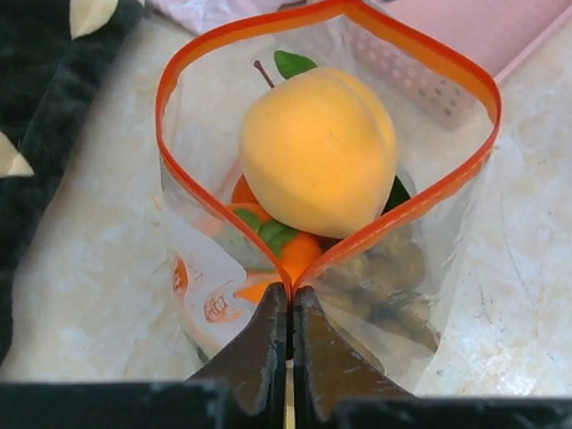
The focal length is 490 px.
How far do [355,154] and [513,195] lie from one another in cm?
26.8

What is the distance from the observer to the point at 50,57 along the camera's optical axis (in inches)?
15.67

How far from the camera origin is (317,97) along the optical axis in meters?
0.228

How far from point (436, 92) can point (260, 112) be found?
24.8 centimetres

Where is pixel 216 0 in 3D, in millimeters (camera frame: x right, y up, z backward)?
(-68, 208, -487)

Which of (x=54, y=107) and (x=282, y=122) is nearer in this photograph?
(x=282, y=122)

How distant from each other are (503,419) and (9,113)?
0.408 metres

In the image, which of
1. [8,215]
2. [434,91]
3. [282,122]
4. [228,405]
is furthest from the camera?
[434,91]

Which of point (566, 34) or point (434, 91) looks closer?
point (434, 91)

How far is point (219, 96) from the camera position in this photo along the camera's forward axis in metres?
0.475

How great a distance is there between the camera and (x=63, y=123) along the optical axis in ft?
1.315

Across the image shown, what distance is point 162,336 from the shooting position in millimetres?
391

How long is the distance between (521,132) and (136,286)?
1.217 ft

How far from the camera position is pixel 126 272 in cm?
41.1

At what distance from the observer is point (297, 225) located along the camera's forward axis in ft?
0.771

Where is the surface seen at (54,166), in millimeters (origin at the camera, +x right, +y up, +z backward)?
(-184, 38, -392)

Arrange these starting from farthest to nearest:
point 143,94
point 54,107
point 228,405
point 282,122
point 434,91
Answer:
point 143,94, point 434,91, point 54,107, point 282,122, point 228,405

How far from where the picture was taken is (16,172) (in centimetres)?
36.7

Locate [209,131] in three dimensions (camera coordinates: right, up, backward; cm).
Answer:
(-7.1, 7.7, -46.0)

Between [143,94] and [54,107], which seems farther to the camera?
[143,94]

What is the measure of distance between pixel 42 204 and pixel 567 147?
1.496ft

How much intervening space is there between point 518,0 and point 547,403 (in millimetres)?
576

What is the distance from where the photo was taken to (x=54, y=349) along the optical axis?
388 mm
